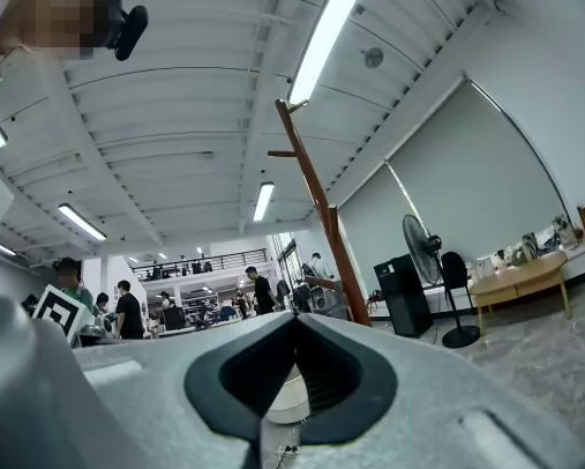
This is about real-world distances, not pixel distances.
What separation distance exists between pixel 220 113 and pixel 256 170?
1.050m

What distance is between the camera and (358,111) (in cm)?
193.8

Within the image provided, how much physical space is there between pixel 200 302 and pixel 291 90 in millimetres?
4781

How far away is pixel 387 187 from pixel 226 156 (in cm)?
257.9

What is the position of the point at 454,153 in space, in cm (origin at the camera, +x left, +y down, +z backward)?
(-204.8, -102.9, -157.9)

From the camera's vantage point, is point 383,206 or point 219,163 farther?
point 383,206

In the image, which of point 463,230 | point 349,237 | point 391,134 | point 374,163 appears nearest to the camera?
point 463,230

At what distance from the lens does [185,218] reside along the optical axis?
127.07 inches

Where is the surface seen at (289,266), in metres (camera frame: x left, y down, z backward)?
(0.091, 0.809, -4.401)

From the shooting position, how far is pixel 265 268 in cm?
430.4

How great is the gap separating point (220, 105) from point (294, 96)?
0.810m

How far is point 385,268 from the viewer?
2077mm

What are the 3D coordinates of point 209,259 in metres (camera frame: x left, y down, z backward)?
(2.039, 0.614, -4.067)

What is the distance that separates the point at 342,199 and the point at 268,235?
6.356 ft

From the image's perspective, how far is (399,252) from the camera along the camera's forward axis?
2604 millimetres

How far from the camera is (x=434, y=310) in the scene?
73.65 inches

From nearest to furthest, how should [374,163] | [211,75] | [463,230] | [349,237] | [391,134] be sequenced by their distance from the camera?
[211,75] → [463,230] → [391,134] → [374,163] → [349,237]

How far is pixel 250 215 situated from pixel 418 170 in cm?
322.3

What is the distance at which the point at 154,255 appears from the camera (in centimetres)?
402.4

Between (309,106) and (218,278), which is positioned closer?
(309,106)

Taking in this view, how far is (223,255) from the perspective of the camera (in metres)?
4.100

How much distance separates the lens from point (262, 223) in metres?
4.279

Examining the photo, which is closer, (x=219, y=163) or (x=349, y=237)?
(x=219, y=163)
